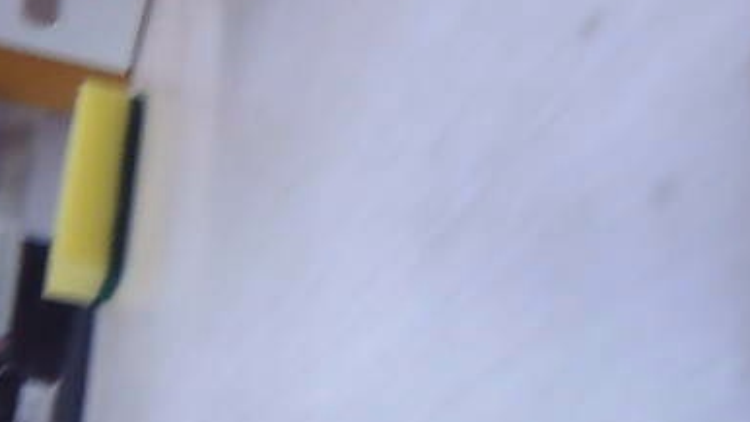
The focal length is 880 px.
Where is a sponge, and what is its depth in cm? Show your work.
Pixel: (84, 242)
Opposite edges: (76, 304), (112, 83)
Apparent size = √((112 - 76)² + (304 - 83)²) = 224 px
Actual size ≈ 12.0 cm
Distance from the camera = focal length · actual size / apparent size = 880 · 12.0 / 224 = 47.1 cm
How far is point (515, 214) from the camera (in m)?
0.088
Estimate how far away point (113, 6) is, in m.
0.534
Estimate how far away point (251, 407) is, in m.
0.173
